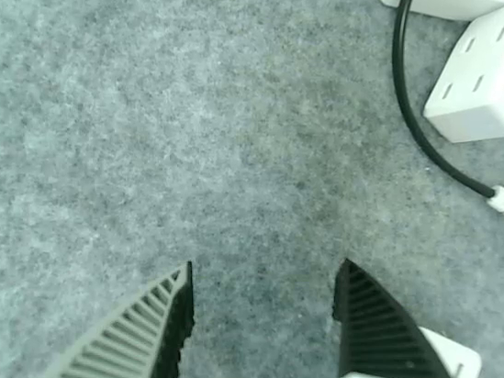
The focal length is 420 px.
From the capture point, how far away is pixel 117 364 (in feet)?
0.269

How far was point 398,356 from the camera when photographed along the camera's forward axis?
3.28 inches

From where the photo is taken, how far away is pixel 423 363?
3.18 inches

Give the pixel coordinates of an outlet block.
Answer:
(479, 82)

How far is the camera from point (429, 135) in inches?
6.52

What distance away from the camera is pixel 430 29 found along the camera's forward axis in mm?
168

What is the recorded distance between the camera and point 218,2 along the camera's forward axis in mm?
153
